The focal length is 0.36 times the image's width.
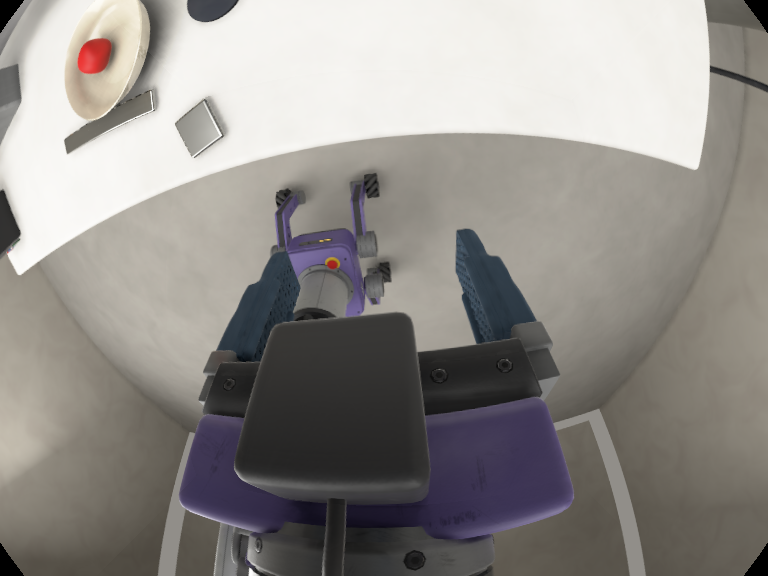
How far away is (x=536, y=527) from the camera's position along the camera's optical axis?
7.267 ft

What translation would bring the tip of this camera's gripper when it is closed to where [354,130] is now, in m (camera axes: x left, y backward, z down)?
(0.024, -0.094, -0.145)

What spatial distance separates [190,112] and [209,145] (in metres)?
0.048

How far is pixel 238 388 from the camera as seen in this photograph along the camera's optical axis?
70mm

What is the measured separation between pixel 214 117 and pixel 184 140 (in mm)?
49

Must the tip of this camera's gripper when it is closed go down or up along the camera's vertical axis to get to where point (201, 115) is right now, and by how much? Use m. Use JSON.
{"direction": "up", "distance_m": 0.172}

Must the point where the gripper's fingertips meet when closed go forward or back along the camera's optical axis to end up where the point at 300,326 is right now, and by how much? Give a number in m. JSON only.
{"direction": "back", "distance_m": 0.101}

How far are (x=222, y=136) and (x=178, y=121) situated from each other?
0.216 ft

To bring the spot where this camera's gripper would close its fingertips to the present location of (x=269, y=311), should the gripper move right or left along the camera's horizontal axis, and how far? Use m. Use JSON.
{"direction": "left", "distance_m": 0.045}

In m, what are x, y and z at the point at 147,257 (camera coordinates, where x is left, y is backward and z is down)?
(1.454, -1.266, -0.187)

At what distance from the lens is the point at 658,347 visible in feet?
6.255

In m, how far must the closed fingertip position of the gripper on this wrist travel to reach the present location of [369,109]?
0.181

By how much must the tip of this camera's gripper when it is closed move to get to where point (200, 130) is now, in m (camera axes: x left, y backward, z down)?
(0.197, -0.069, -0.159)

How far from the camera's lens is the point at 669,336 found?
5.733 feet

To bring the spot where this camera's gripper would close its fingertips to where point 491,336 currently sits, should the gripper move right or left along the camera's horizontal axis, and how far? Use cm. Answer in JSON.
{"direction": "right", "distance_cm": 4.8}

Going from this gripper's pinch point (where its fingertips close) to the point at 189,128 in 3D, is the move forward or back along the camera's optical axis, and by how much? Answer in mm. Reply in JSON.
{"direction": "forward", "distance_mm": 65}

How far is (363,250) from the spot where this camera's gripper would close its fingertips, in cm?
75.0

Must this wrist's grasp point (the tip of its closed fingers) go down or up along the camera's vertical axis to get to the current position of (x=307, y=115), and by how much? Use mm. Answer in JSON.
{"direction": "up", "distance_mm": 160}

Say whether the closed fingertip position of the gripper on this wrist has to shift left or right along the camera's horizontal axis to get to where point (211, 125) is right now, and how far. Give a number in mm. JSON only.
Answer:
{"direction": "left", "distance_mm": 181}

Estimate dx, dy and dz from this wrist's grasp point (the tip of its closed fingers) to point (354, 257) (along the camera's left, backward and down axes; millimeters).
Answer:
(90, -738, -83)
